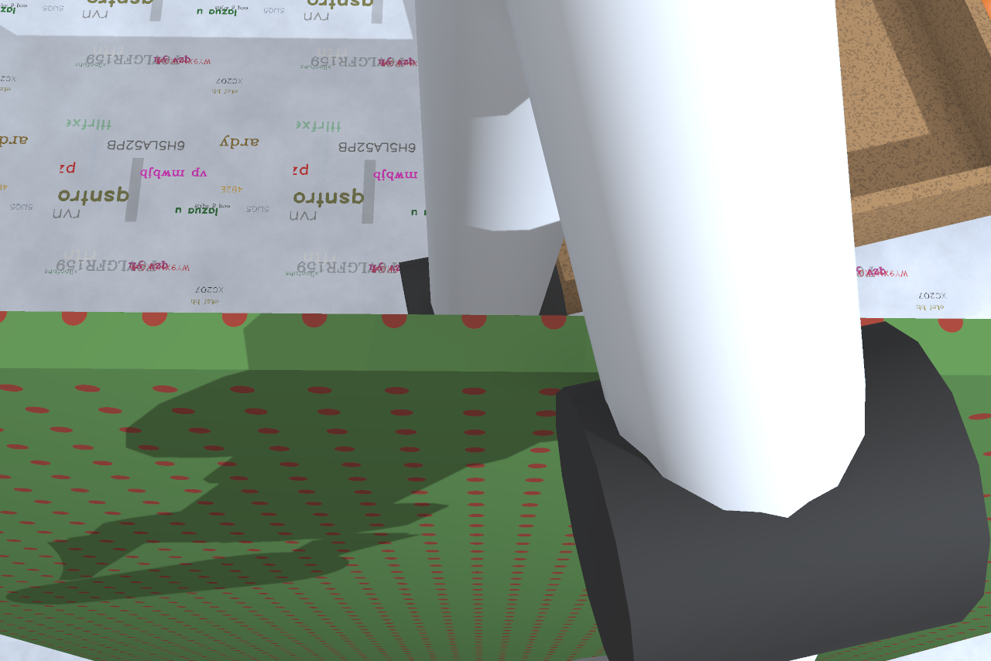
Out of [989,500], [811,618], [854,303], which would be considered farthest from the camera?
[989,500]

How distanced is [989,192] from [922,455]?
705 millimetres

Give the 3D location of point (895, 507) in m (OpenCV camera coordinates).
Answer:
(0.103, 0.045, 0.305)

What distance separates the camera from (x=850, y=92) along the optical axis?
1028 millimetres

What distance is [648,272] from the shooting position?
26.2 cm

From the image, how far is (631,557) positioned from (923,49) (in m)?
0.88

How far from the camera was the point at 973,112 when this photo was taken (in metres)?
1.00

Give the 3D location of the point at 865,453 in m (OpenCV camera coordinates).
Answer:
(0.096, 0.032, 0.307)

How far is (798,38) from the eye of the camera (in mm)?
234

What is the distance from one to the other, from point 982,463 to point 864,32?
644 millimetres

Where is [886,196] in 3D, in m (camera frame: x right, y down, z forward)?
(0.301, -0.103, 0.912)

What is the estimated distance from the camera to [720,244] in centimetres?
25.3

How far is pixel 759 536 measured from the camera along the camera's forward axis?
0.30 metres

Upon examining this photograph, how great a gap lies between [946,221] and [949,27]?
17.2 cm

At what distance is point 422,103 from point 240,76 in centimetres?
64.3

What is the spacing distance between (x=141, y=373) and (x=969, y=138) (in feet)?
2.72

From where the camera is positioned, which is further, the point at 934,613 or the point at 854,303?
the point at 934,613

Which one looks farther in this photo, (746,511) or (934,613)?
(934,613)

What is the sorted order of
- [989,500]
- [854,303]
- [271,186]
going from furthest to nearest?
[271,186] → [989,500] → [854,303]

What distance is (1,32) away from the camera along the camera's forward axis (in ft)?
3.42

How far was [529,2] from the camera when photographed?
237mm

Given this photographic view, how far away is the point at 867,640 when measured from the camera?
1.084ft

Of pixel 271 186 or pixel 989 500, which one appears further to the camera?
pixel 271 186
